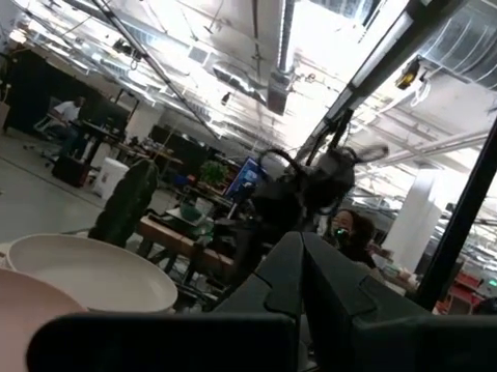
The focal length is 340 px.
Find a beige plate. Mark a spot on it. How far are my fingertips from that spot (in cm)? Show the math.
Where the fingertips would meet: pixel (305, 247), depth ≈ 11.0 cm
Beige plate: pixel (111, 280), depth ≈ 45.6 cm
Ahead = object depth - fingertip depth = 45.6 - 11.0 = 34.6 cm
Right of the fingertips ≈ -23.2 cm
Down from the fingertips ≈ 10.5 cm
Straight-line distance = √(ahead² + right² + down²) = √(34.6² + (-23.2)² + 10.5²) = 43.0 cm
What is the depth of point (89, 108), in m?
5.303
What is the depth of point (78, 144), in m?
5.306
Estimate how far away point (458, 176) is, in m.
4.608
